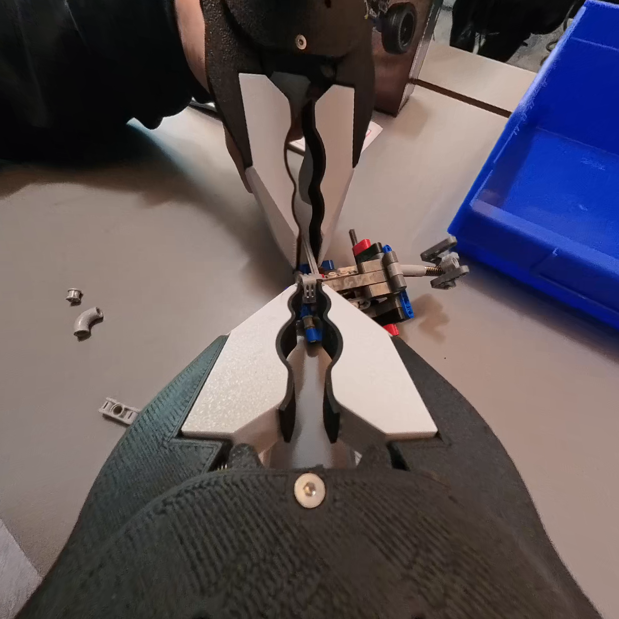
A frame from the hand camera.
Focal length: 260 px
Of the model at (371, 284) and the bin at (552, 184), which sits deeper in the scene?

The bin is further.

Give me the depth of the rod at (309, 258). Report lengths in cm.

The depth is 16.8 centimetres.

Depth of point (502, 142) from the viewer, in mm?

I'd estimate 153 millimetres.

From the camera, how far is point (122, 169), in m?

It's about 0.255 metres away.

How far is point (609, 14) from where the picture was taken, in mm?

Close to 249 millimetres.

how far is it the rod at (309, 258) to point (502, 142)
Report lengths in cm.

Around 13.2 centimetres, point to point.

